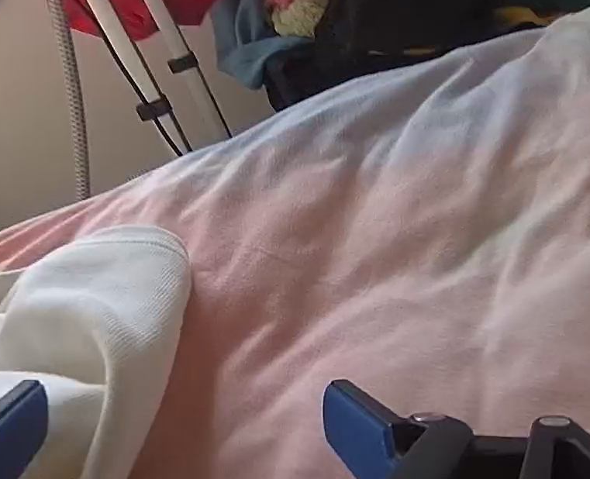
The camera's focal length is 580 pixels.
<question>What distance separates point [175, 218] from the camera? (Unit: meters) Return JSON.</question>
<answer>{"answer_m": 0.299}</answer>
<question>What distance separates point [519, 367] from the camera? (Unit: meters) Return JSON.</question>
<answer>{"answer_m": 0.182}</answer>
<question>What distance separates point [564, 342] from the camera? (Unit: meters) Return JSON.</question>
<answer>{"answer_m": 0.183}</answer>
<question>What distance separates point [21, 10] from the camera? (Unit: meters) Return JSON.</question>
<answer>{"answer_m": 1.211}</answer>
<question>What distance separates point [235, 145] from the camera? (Unit: meters) Return JSON.</question>
<answer>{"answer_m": 0.340}</answer>
<question>What distance separates point [318, 354] from the camera? (Unit: meters) Return JSON.</question>
<answer>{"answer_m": 0.216}</answer>
<question>What's the camera's distance to point [547, 129]? (Unit: meters) Return JSON.</question>
<answer>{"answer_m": 0.269}</answer>
<question>How much distance lies between point [235, 145] and point [21, 10], point to point? (Unit: meters) Return JSON.</question>
<answer>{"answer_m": 1.178}</answer>
